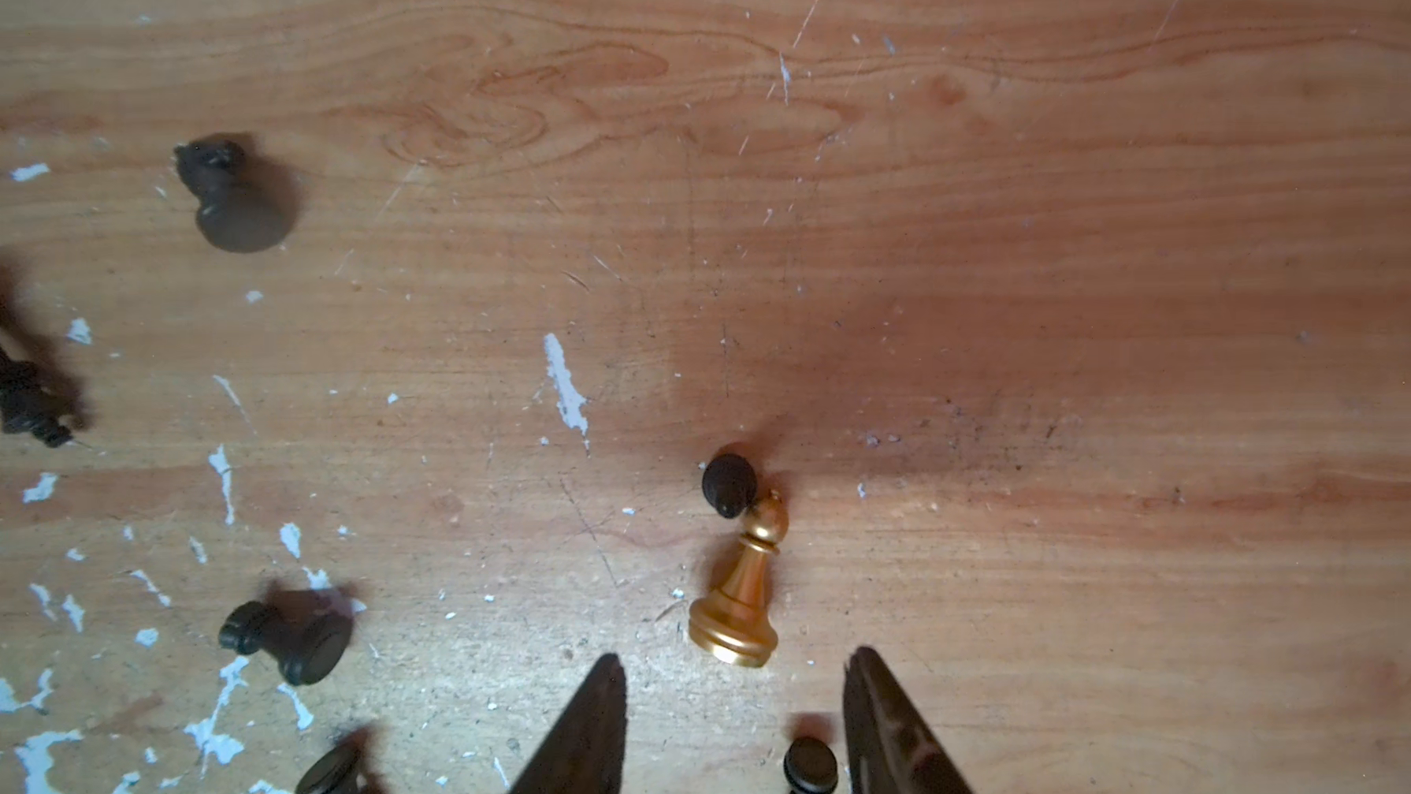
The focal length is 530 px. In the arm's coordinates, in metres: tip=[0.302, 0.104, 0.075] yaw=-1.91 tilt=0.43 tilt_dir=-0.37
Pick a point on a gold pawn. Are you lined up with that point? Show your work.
Gold pawn: pixel (733, 631)
Spot straight below the gripper: (740, 566)
Offset right in the picture: about -0.003 m
Offset up in the picture: about -0.014 m
Picture right, in the arm's axes = (cos(yaw), sin(yaw)) = (cos(-1.91), sin(-1.91)) = (-0.333, -0.943)
Picture up, in the arm's axes = (-sin(yaw), cos(yaw)) = (0.943, -0.333)
Move = offset right * picture right + offset up * picture up = -0.003 * (-0.333, -0.943) + (-0.014) * (0.943, -0.333) = (-0.012, 0.007) m
Goal = tip + move = (0.302, 0.104) + (-0.012, 0.007) = (0.290, 0.111) m
Distance to move = sqrt((-0.012)^2 + 0.007^2) = 0.014 m
Lined up (within 0.02 m)? 0.014 < 0.02, so yes
